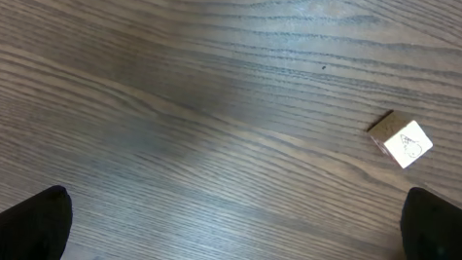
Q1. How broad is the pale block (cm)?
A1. 3.4

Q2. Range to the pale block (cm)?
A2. 24.9

